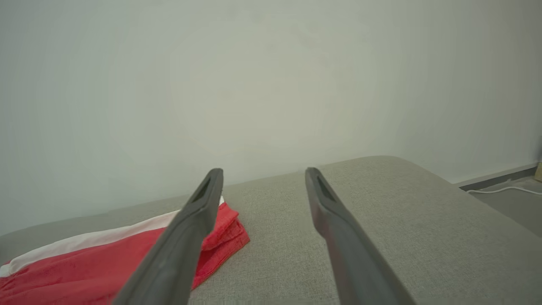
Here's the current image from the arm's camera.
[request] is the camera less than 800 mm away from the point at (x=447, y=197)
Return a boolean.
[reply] true
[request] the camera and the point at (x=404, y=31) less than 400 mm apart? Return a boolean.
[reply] false
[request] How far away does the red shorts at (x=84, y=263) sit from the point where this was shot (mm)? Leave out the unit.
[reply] 244
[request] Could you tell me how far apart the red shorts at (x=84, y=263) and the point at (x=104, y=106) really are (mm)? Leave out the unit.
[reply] 425
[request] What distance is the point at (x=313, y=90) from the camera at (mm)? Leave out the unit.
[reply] 560
